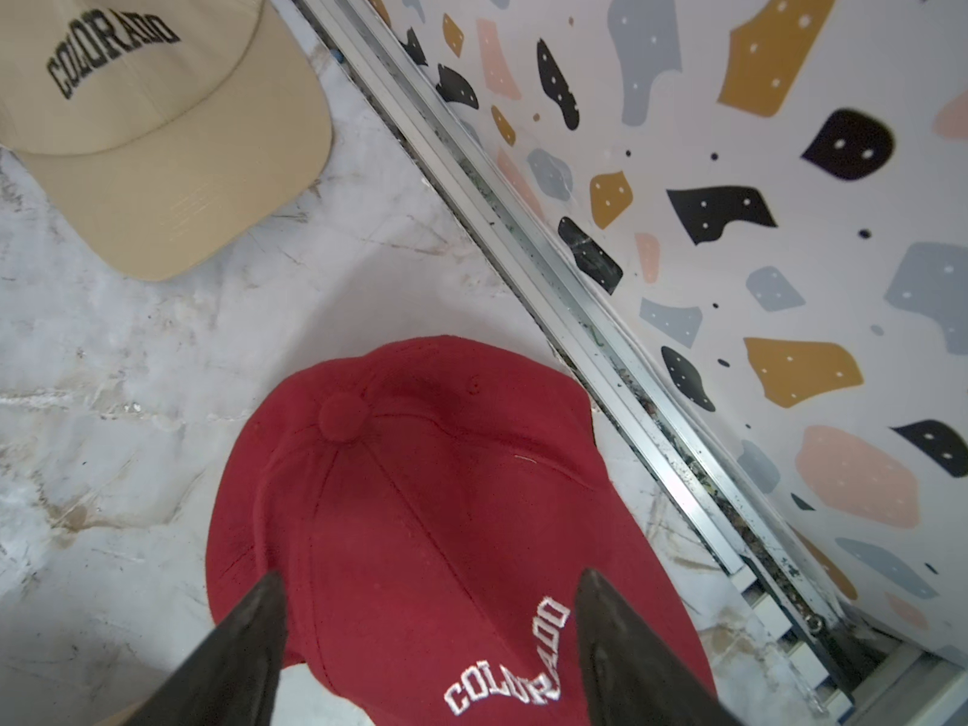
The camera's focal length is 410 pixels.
Looking down the gripper's axis, the fingertips are behind the tan cap near column 155, row 107 by one hundred ninety-three millimetres.
The gripper's remaining advance to be level with the top red cap near column 418, row 487 is forty-five millimetres.
The side-to-side move that centers the gripper on the tan cap near column 155, row 107 is one hundred fifty-four millimetres to the left.
